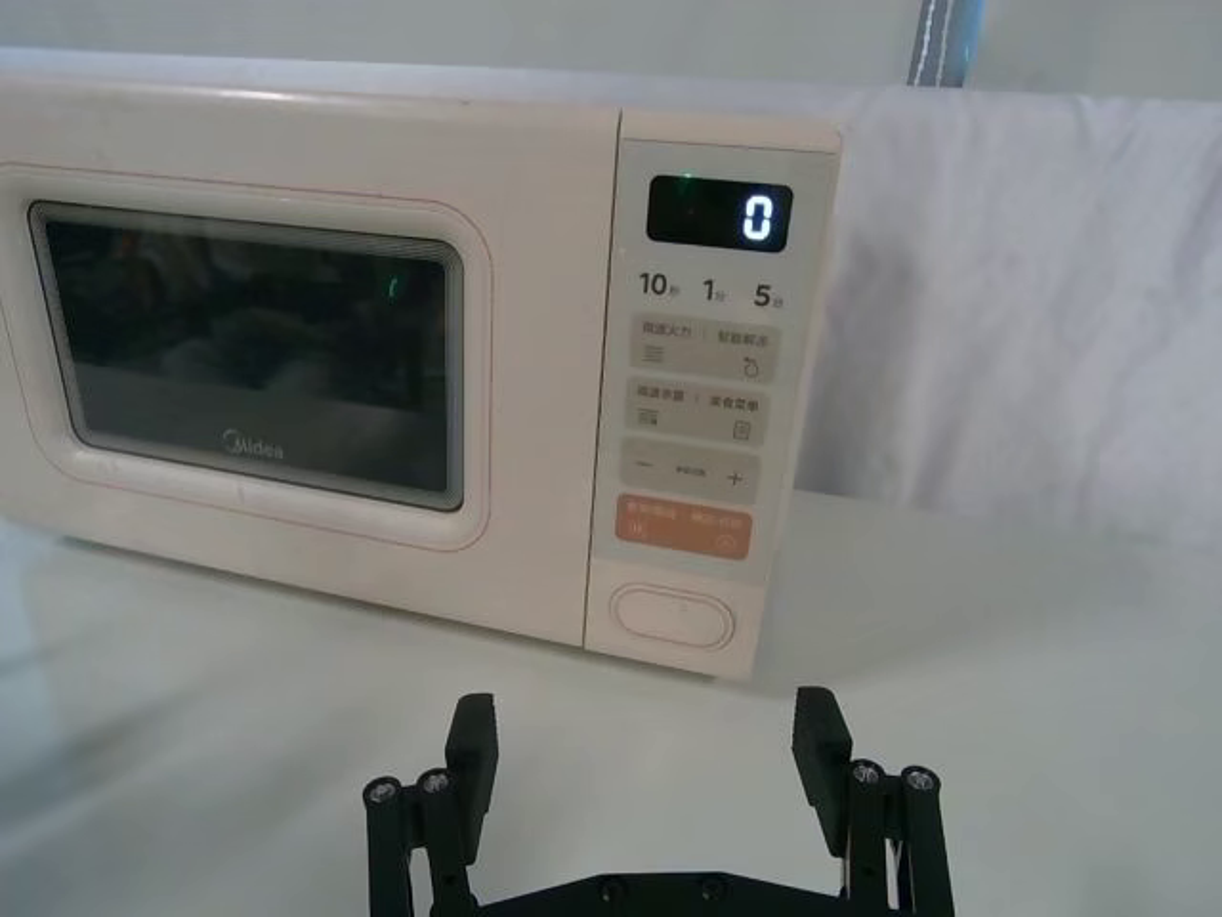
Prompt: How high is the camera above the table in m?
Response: approximately 0.241 m

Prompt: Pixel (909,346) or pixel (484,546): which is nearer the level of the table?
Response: pixel (484,546)

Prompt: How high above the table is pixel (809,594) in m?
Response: approximately 0.000 m

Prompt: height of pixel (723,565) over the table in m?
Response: approximately 0.073 m

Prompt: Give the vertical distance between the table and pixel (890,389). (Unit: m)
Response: approximately 0.064 m

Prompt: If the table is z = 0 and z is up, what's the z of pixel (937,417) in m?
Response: approximately 0.046 m

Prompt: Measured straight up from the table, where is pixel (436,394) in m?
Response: approximately 0.128 m

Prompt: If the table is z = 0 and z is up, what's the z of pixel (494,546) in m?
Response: approximately 0.059 m

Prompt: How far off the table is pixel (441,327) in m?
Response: approximately 0.160 m

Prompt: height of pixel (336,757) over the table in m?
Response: approximately 0.000 m

